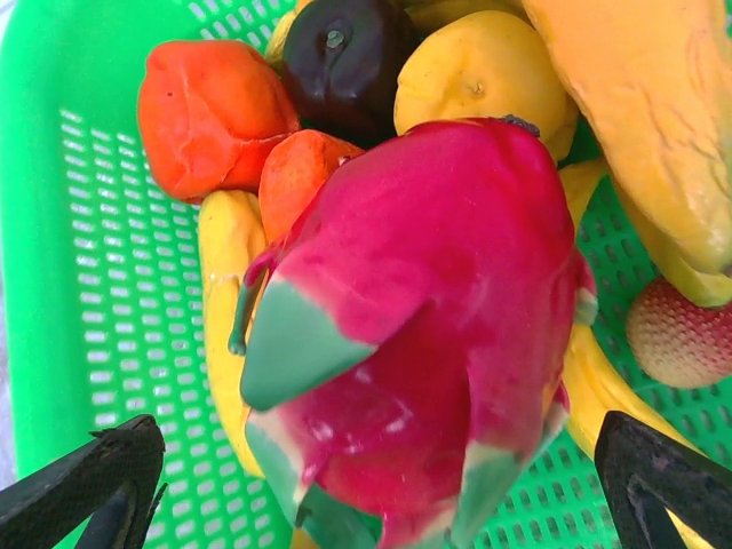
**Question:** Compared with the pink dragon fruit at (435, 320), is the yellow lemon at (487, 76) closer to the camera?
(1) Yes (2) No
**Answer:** (2)

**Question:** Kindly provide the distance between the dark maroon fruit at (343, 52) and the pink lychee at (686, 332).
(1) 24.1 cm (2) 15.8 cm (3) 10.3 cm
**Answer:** (2)

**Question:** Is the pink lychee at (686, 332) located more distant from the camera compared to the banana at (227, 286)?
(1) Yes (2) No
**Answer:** (2)

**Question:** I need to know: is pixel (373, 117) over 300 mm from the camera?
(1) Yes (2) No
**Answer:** (2)

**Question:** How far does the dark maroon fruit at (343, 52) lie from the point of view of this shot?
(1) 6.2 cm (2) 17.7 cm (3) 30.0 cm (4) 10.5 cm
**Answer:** (2)

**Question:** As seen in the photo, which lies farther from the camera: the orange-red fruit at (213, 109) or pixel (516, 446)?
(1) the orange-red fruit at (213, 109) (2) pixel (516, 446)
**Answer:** (1)

